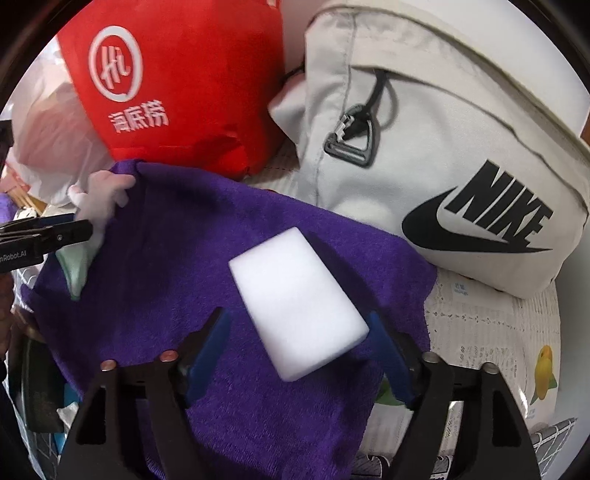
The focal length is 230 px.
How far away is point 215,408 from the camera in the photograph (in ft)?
0.38

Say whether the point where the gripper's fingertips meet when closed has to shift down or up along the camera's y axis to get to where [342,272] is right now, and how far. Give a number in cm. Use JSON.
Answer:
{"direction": "up", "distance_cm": 2.3}

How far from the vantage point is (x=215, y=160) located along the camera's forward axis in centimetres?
18.4

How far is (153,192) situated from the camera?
0.20 metres

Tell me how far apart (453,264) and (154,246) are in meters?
0.25

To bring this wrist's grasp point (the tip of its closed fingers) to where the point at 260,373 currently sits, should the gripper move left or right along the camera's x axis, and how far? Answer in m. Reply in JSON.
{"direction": "left", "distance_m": 0.027}

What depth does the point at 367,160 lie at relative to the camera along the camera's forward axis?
0.406 feet

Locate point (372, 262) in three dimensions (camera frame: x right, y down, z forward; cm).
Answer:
(4.6, 0.7, 13.7)

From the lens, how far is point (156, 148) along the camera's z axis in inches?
7.03

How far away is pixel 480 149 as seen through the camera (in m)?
0.09

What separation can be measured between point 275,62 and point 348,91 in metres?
0.10

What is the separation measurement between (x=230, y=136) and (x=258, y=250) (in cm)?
10.0

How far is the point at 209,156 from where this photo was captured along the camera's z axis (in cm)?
17.9

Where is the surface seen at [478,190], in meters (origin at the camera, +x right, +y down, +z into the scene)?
(0.108, -0.037, 0.102)

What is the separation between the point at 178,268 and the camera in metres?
0.17

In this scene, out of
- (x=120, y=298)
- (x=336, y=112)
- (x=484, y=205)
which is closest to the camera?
(x=484, y=205)

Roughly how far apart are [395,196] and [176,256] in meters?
0.17

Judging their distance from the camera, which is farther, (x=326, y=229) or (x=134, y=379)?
(x=326, y=229)

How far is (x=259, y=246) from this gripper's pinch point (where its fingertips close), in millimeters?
48

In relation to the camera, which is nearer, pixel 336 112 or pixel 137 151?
pixel 336 112

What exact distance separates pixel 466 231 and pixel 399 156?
66 mm

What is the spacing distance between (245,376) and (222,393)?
0.82 inches

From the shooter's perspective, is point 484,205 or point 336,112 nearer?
point 484,205

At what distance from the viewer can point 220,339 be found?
9.3 cm

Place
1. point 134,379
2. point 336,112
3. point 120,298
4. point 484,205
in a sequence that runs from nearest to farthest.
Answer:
point 134,379 < point 484,205 < point 336,112 < point 120,298

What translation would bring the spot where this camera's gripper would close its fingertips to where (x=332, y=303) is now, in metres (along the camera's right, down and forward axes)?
(0.015, -0.010, -0.017)

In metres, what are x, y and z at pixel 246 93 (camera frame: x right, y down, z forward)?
(-0.042, -0.124, 0.143)
